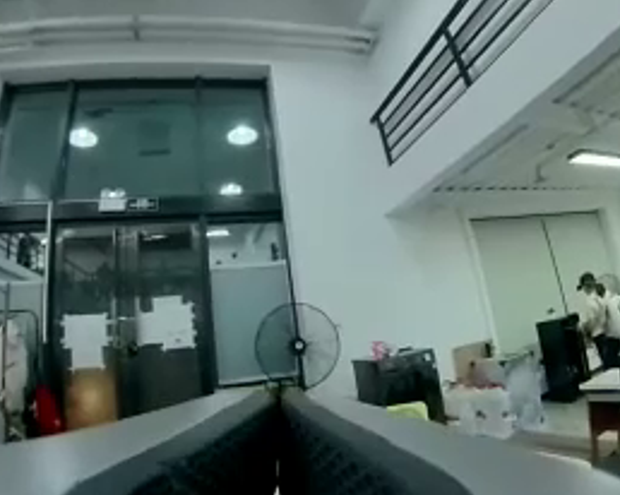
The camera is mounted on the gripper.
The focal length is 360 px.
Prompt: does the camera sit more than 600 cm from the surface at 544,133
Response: No

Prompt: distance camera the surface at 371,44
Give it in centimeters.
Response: It's about 548.4 cm away.

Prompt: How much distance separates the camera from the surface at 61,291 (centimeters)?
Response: Close to 395.4 cm.

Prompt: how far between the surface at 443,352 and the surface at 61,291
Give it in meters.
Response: Close to 5.051 m.

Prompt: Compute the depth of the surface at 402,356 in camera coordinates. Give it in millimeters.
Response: It's 3678 mm away.

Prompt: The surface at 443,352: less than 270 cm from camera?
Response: No

